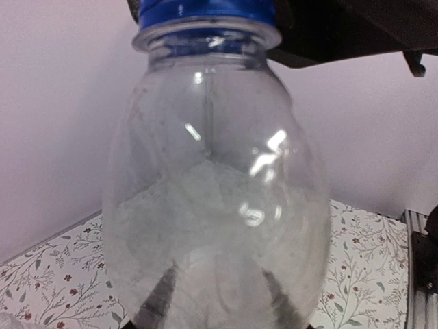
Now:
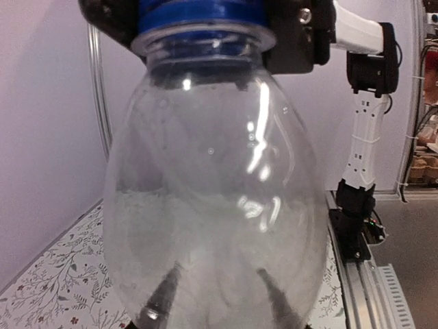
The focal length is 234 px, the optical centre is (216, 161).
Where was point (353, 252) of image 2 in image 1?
[426, 282]
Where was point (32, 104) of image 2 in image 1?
[140, 58]
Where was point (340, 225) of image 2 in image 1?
[421, 250]
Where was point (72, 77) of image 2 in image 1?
hidden
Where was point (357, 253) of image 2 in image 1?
[430, 284]
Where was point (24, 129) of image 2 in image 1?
[128, 80]
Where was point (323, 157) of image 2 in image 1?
[419, 176]
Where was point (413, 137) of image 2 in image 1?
out of view
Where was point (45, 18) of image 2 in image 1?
out of view
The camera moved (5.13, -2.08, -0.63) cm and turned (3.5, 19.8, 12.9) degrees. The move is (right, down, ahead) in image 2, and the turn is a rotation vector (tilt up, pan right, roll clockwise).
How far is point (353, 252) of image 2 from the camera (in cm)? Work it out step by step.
Same point in image 1: (426, 282)
Lens distortion: too large to triangulate
Depth by eye ≈ 42.6 cm
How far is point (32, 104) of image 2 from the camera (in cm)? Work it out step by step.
Same point in image 1: (140, 58)
Lens distortion: too large to triangulate
Depth by eye ≈ 47.3 cm
